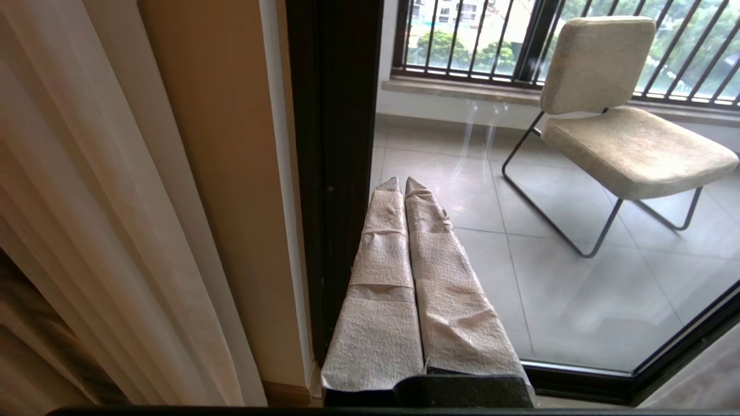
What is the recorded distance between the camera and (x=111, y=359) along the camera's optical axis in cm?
66.4

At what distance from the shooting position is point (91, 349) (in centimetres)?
66.1

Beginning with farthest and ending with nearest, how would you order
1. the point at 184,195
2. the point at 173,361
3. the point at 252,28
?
the point at 173,361 → the point at 184,195 → the point at 252,28

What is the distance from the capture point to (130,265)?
52.3cm

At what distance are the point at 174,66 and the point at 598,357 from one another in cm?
149.5

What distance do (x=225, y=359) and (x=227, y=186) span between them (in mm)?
357

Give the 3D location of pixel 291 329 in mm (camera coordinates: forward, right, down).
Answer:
(851, -183, 246)

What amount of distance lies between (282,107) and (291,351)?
0.625 metres

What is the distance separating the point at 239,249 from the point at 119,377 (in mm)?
343

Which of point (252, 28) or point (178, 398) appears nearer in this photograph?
point (252, 28)

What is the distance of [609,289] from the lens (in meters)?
1.216

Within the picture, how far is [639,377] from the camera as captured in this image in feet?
3.634

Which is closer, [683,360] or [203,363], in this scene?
[203,363]

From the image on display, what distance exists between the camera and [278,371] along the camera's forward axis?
1.004 m

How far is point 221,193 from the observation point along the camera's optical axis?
59.3 centimetres

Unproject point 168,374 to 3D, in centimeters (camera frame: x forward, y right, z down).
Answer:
(66.2, -36.1, 27.2)

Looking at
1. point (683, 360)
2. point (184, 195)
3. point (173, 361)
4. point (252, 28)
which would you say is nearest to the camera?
point (252, 28)

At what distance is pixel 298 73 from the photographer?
1.738 ft

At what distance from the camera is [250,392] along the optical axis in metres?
0.925

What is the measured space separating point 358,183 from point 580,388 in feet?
3.273

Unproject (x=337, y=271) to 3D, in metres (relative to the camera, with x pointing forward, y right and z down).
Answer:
(0.931, -0.088, 0.129)

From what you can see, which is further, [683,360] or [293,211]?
[683,360]

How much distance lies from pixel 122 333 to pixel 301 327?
0.371 meters
